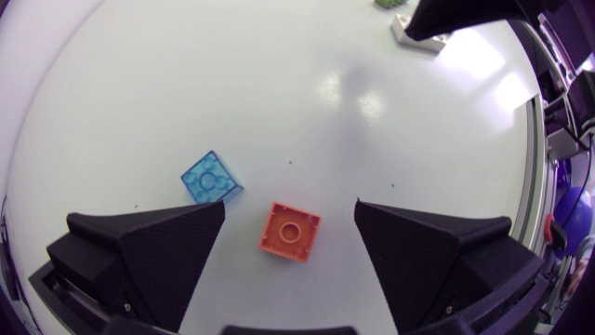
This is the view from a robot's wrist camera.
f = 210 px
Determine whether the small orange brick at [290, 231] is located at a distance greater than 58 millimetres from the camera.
yes
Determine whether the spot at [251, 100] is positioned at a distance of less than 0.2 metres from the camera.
yes
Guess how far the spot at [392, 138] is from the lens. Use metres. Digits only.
0.158
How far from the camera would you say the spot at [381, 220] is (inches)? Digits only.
3.3
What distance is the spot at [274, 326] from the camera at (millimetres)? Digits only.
121
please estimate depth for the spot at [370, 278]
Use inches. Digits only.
5.1
